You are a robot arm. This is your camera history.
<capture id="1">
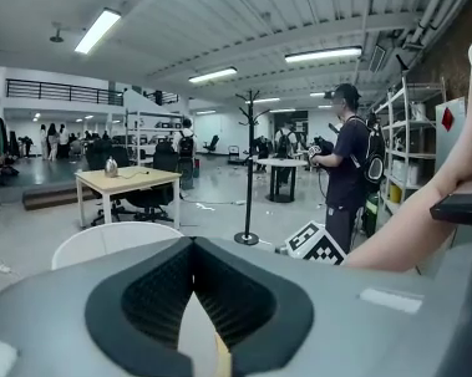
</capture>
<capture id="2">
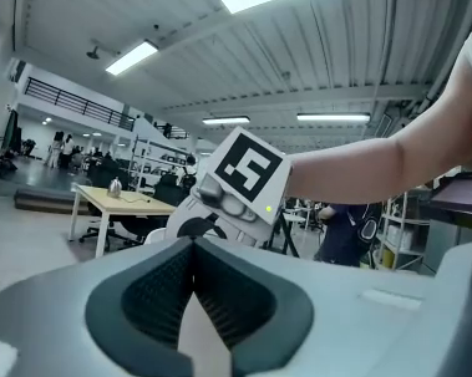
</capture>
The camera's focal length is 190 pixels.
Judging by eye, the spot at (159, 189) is 2.53 metres from the camera.
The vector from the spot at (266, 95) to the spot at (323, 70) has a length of 1.17 metres.
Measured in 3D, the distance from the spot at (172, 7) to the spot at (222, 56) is 1.00 metres.
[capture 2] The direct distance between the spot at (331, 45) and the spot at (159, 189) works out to 2.90 metres.
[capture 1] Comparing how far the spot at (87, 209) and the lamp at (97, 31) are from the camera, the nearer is the lamp at (97, 31).
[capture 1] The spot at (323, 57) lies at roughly 3.31 metres from the camera.
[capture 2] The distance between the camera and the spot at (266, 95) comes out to 3.24 metres.
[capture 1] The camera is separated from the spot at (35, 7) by 0.70 metres.
